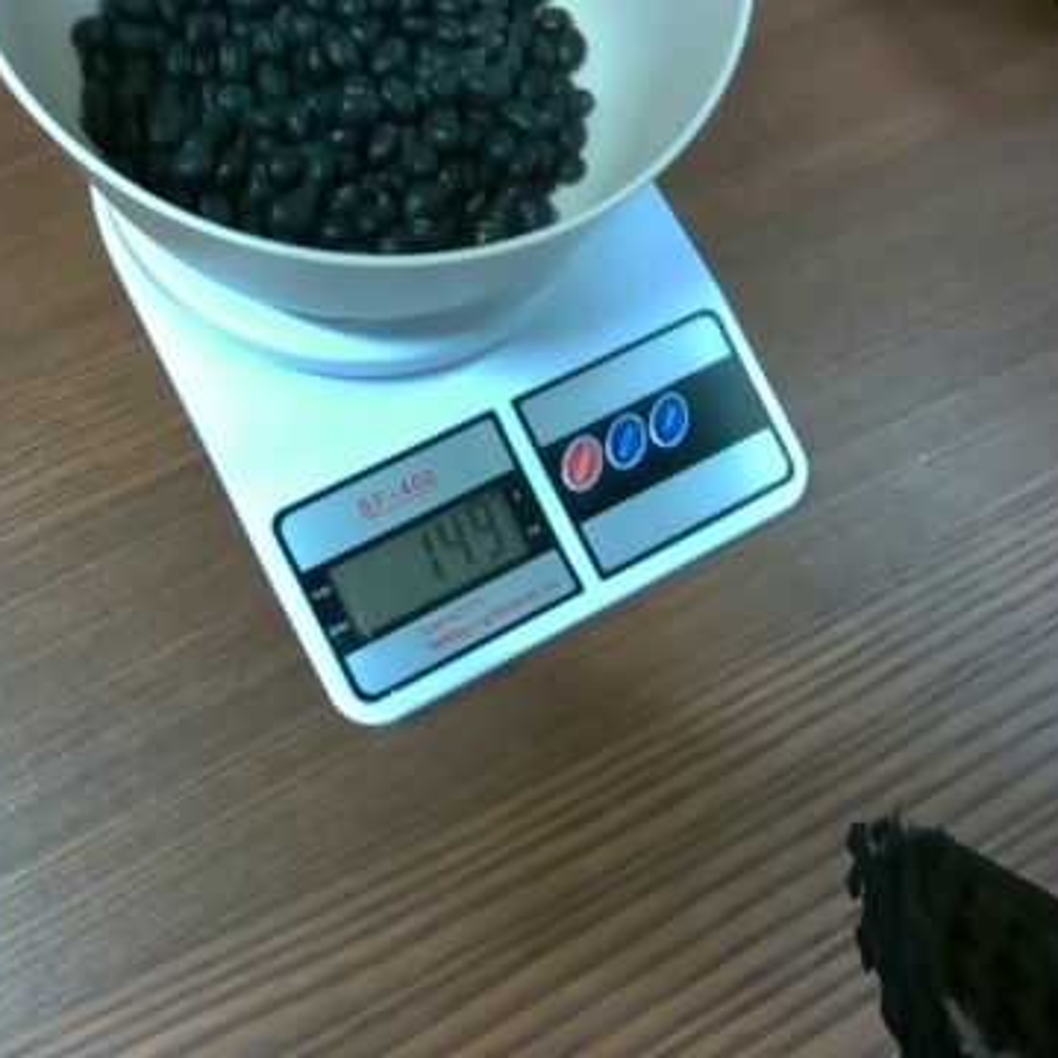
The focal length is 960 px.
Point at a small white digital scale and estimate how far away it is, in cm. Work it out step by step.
Position in the image: (468, 498)
Endpoints: (218, 470), (686, 237)
Size in pixels = sqrt((686 - 218)**2 + (470 - 237)**2) = 523 px
True size ~ 15.0 cm
Depth = focal length * true size / size in pixels = 960 * 15.0 / 523 = 27.5 cm
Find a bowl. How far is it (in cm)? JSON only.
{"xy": [662, 45], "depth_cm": 23.3}
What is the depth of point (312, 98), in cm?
23.1
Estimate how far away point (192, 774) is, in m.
0.253
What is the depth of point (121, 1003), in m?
0.240
